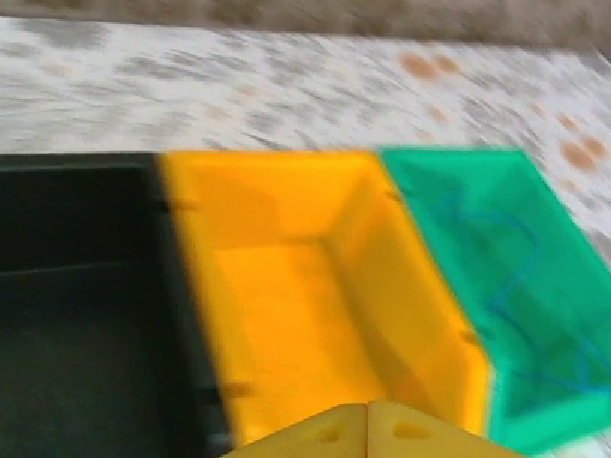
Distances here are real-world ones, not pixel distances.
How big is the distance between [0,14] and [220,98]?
0.575 ft

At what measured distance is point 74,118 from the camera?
1.253ft

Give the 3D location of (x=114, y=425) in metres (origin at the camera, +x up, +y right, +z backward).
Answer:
(-0.089, -0.086, -0.272)

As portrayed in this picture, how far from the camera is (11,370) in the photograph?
274 millimetres

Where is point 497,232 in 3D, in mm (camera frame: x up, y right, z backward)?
(-3, 135, -400)

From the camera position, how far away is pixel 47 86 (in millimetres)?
393

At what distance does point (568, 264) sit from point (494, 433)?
0.13 metres

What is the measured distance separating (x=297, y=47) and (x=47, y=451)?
1.232 ft

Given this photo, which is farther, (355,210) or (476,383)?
(355,210)

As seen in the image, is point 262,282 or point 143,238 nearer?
point 143,238

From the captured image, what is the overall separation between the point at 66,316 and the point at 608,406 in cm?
29.8

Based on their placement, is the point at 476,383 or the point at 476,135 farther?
the point at 476,135

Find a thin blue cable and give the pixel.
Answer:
(581, 362)

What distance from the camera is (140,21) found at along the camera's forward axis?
1.606ft

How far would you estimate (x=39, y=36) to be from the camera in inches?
16.49

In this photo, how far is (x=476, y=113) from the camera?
0.55 m

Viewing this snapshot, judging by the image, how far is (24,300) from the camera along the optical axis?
29.5 centimetres

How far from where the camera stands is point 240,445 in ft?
0.68

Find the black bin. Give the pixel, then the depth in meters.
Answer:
(6, 355), 0.278 meters
